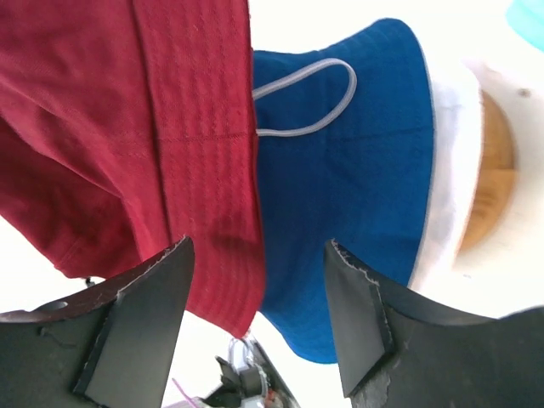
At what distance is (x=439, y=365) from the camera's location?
5.3cm

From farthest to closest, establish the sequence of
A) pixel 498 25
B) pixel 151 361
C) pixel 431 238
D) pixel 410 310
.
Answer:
pixel 498 25
pixel 431 238
pixel 151 361
pixel 410 310

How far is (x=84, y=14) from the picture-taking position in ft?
0.440

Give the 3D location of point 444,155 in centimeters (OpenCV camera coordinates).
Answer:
(8.7, -2.7, 16.7)

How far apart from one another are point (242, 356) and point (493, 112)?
728 millimetres

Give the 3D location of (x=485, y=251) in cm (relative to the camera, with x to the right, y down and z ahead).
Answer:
(16.4, 3.2, 25.4)

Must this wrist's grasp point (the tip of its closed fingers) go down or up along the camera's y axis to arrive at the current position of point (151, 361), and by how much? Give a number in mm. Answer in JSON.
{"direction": "down", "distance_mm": 28}

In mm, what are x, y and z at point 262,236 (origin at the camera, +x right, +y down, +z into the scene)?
(-5, 13, 161)

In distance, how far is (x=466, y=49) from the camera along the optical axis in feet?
0.850

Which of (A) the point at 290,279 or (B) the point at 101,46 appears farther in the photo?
(A) the point at 290,279

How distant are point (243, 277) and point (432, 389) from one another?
0.129 m

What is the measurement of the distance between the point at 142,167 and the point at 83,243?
9.7 centimetres

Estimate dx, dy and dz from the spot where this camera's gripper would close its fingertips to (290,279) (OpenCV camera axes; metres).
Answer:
(0.017, 0.024, 0.044)

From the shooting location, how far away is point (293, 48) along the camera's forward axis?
533 millimetres

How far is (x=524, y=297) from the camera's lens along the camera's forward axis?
230mm

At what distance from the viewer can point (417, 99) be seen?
0.164m

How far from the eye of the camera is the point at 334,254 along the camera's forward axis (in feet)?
0.411

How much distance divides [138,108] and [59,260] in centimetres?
12.9

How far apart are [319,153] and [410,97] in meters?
0.053

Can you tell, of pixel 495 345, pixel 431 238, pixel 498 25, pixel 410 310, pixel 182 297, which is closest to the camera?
pixel 495 345

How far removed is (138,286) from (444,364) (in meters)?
0.073

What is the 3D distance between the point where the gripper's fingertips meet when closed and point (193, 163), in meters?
0.048

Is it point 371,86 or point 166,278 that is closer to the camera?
point 166,278

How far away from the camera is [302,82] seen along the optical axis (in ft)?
0.588

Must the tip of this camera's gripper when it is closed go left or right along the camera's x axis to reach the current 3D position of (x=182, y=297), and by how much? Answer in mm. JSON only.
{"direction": "left", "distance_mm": 29}

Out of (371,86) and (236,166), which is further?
(371,86)

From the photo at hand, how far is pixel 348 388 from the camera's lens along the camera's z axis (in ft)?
0.335
